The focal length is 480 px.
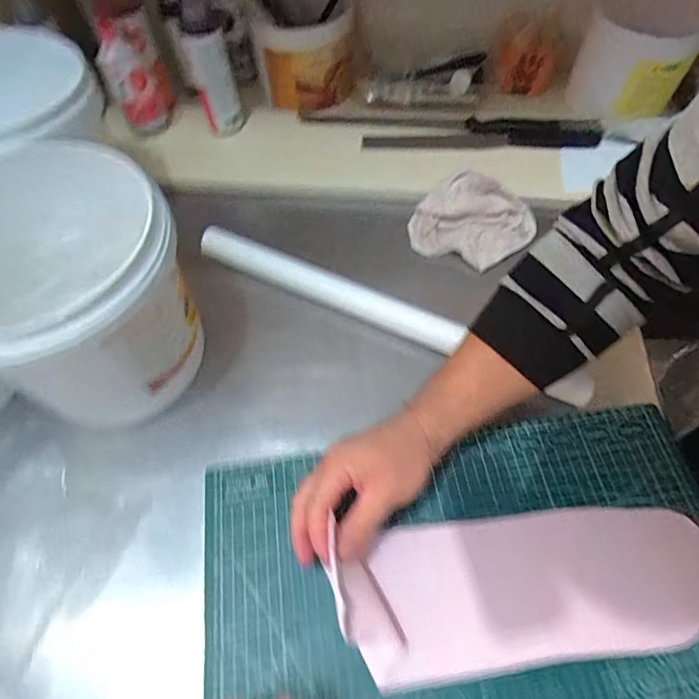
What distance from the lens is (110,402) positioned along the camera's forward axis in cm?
47.3

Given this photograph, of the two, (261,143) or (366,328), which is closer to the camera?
(366,328)

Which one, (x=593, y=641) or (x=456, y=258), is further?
(x=456, y=258)

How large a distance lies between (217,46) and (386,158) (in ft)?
0.842

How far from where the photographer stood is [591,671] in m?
0.365

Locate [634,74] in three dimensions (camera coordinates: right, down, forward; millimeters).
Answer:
(372, -359, 621)

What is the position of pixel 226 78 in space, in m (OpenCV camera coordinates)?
(-0.170, -0.376, 0.660)

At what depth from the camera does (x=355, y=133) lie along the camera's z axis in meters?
0.677

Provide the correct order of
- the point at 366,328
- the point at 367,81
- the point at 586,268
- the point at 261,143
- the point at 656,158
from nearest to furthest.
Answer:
the point at 656,158 → the point at 586,268 → the point at 366,328 → the point at 261,143 → the point at 367,81

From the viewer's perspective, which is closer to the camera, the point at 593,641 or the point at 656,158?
the point at 656,158

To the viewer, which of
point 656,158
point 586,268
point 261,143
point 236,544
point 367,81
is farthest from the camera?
point 367,81

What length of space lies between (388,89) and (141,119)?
36.0 centimetres

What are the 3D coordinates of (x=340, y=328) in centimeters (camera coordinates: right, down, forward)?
(-1.1, -2.3, 54.3)

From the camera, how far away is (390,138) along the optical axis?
0.685 m

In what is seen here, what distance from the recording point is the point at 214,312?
72.6cm

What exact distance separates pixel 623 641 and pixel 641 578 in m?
0.053

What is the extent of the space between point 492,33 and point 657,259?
1.863ft

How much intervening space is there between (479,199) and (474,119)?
18.9 cm

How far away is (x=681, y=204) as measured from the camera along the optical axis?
0.919ft

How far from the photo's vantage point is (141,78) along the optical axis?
0.615m

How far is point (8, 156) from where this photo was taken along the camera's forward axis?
387 millimetres

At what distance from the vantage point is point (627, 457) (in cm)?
44.9

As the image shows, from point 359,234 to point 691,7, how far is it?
1.562ft
